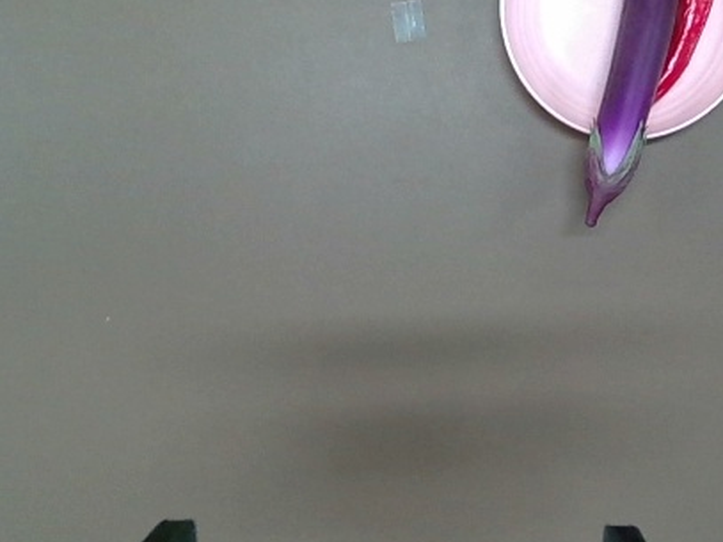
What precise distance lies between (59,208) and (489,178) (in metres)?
0.353

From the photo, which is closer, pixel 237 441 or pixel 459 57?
pixel 459 57

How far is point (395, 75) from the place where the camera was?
0.546m

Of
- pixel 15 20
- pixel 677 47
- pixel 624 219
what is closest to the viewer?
pixel 677 47

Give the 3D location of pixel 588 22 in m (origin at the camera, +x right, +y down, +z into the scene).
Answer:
(0.176, -0.193, 0.516)

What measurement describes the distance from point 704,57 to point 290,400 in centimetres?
43.4

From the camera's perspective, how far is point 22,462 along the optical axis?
0.634m

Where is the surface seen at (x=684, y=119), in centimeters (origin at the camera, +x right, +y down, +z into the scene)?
(24.7, -11.6, 50.1)

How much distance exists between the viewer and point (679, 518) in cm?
56.4

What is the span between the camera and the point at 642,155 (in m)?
0.529

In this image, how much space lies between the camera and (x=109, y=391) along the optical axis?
0.615m

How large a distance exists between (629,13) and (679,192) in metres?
0.148

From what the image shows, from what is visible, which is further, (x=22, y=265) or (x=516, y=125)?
(x=22, y=265)

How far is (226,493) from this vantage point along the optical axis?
0.614 m

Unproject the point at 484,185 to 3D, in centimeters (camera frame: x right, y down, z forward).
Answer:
(9.9, -6.9, 54.9)

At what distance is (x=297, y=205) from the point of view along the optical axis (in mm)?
570

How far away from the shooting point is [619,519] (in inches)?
22.50

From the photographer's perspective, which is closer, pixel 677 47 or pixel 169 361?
pixel 677 47

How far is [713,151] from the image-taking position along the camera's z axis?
521 millimetres

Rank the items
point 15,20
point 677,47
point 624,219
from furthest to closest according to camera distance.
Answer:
point 15,20
point 624,219
point 677,47

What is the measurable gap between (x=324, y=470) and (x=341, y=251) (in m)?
0.190

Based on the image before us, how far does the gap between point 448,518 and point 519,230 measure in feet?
0.843

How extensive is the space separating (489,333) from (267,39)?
29.4cm
